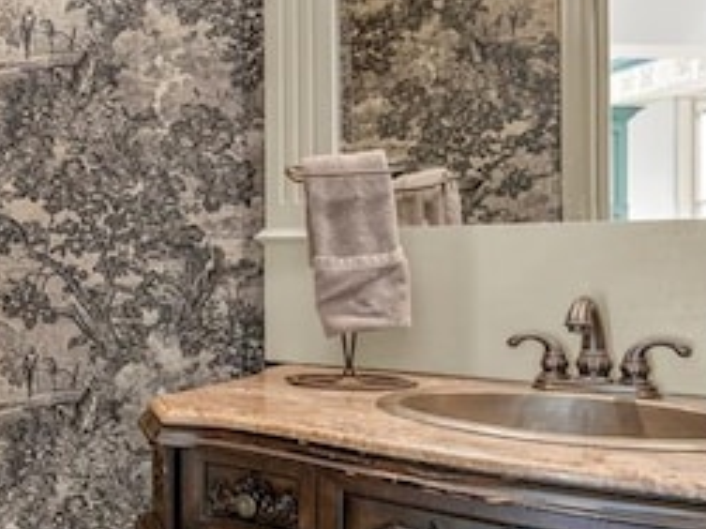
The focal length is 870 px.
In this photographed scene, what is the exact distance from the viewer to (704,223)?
4.80ft

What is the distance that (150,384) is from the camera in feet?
5.57

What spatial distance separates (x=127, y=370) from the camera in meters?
1.68

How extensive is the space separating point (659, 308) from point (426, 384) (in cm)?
36

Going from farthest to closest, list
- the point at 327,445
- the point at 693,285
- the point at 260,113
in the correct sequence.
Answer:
1. the point at 260,113
2. the point at 693,285
3. the point at 327,445

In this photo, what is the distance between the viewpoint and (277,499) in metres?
1.10

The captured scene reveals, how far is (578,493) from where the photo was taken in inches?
35.8

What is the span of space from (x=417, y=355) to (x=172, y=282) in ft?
1.59

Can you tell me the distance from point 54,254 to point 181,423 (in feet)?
2.12

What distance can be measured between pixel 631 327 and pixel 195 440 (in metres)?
0.73

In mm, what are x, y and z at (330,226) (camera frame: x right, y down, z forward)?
(-46, -64, 1500)

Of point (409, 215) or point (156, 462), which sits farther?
point (409, 215)

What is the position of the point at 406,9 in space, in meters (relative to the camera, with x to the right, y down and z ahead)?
(0.08, -0.47, 1.69)

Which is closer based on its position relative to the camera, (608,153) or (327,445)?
(327,445)

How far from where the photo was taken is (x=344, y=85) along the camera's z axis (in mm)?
1710

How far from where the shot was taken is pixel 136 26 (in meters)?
1.67

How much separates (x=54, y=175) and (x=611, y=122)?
3.21 ft

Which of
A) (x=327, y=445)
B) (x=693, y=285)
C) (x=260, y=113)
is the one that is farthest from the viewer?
(x=260, y=113)

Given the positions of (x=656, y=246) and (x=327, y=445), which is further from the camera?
(x=656, y=246)

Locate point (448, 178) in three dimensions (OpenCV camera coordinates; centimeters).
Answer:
(16, -15, 165)

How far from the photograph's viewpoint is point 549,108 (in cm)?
159

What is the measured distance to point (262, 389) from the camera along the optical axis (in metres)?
1.41

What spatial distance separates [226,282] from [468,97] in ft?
1.85
